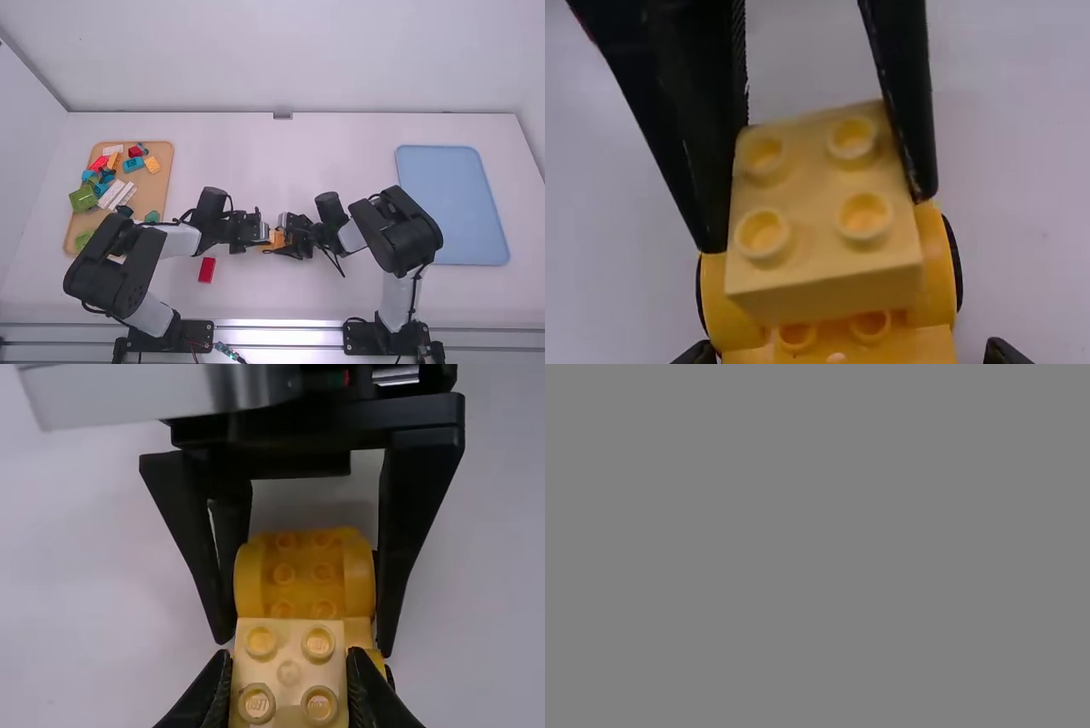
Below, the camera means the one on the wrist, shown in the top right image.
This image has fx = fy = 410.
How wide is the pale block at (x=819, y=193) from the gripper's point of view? 3.2 centimeters.
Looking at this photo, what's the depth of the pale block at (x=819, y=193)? 7.7 centimeters.
